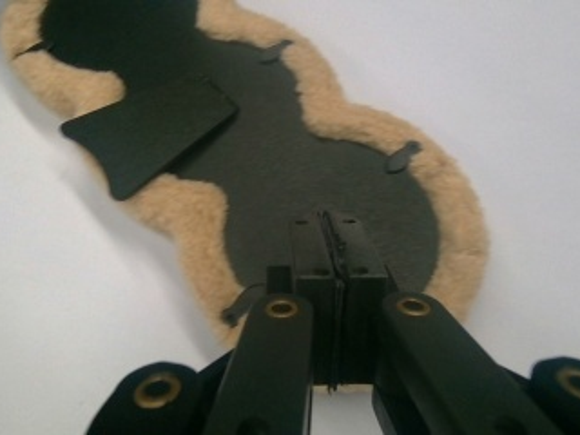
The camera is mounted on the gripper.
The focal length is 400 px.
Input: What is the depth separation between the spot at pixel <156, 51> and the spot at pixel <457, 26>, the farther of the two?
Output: It's 5.3 cm farther away.
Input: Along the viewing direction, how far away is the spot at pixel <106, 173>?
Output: About 16.5 cm.
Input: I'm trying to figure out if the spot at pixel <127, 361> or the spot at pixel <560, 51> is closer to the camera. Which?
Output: The spot at pixel <127, 361>.
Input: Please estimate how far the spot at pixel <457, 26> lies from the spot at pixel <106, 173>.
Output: About 23.6 cm, straight-line.
